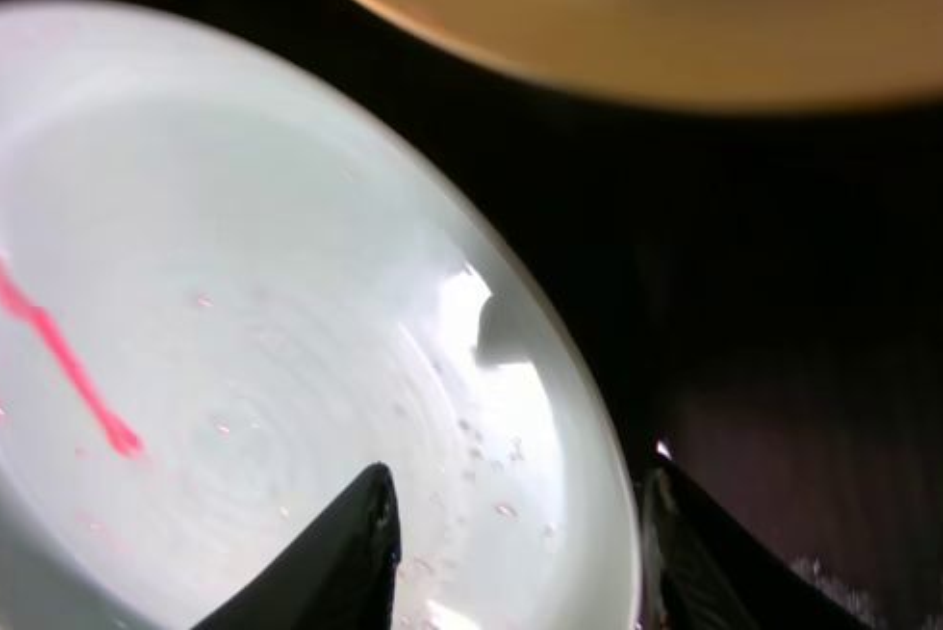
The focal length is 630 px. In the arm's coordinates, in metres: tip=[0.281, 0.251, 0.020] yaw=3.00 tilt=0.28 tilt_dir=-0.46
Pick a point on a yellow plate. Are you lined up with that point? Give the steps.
Yellow plate: at (739, 24)
Going straight down, the gripper lands at: (530, 436)
Offset right in the picture ≈ 0.027 m
Offset up in the picture ≈ 0.070 m
Picture right, in the arm's axes = (cos(yaw), sin(yaw)) = (cos(3.00), sin(3.00)) = (-0.990, 0.141)
Picture up, in the arm's axes = (-sin(yaw), cos(yaw)) = (-0.141, -0.990)
Move = offset right × picture right + offset up × picture up = 0.027 × (-0.990, 0.141) + 0.070 × (-0.141, -0.990) = (-0.037, -0.065) m
Goal = tip + move = (0.281, 0.251) + (-0.037, -0.065) = (0.244, 0.186) m
Distance to move = √((-0.037)² + (-0.065)²) = 0.075 m
Lined up (within 0.02 m)? 0.075 ≥ 0.02, so no
